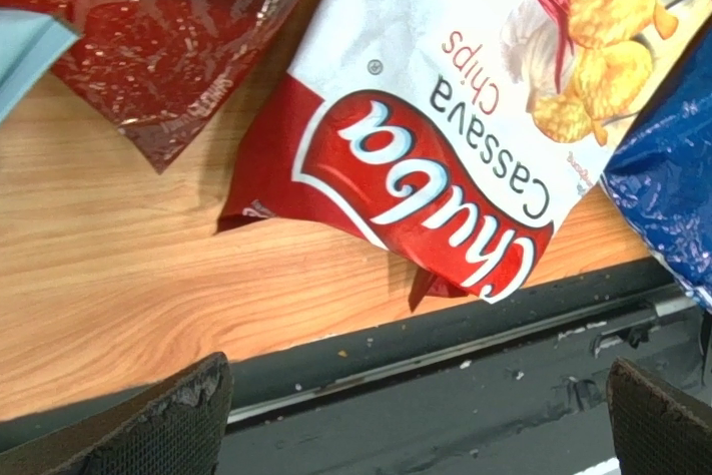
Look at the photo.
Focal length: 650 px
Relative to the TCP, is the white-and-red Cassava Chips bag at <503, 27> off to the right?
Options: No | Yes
Yes
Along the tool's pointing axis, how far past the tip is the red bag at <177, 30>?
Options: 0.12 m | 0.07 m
0.12 m
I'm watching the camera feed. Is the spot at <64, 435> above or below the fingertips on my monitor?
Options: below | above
below
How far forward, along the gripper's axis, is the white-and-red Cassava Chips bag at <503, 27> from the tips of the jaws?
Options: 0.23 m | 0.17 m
0.17 m
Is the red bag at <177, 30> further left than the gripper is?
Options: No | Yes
Yes
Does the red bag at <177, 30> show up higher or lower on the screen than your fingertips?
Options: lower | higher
higher
